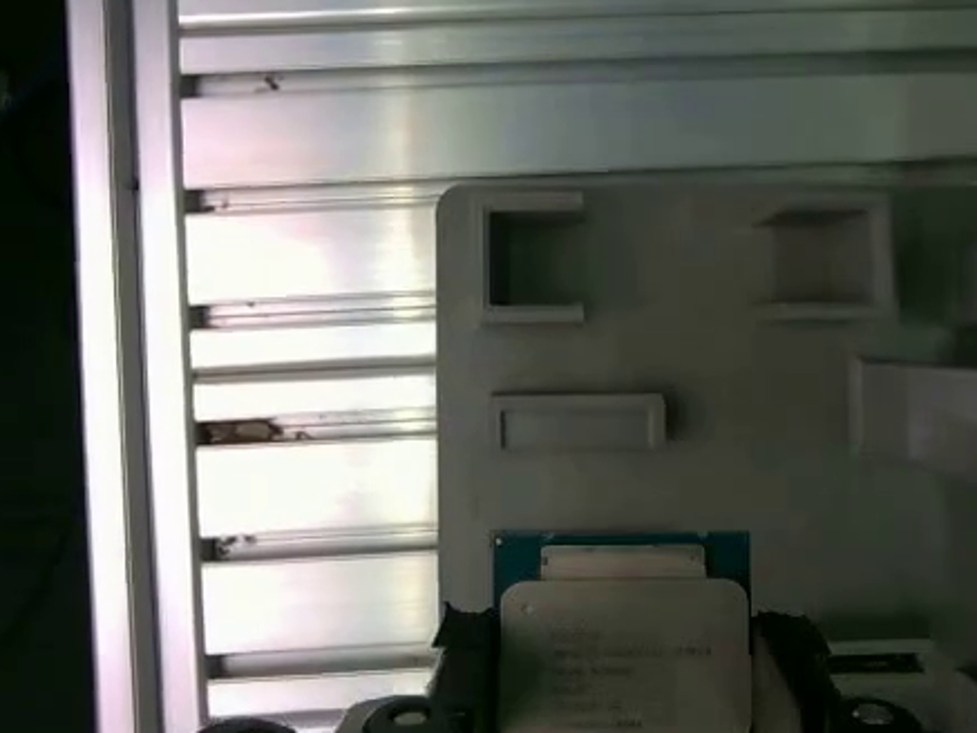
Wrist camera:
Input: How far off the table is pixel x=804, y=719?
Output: 7.4 inches.
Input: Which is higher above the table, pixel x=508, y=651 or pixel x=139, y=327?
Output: Pixel x=508, y=651.
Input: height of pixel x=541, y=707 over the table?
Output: 6.1 inches.
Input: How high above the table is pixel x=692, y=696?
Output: 6.1 inches.
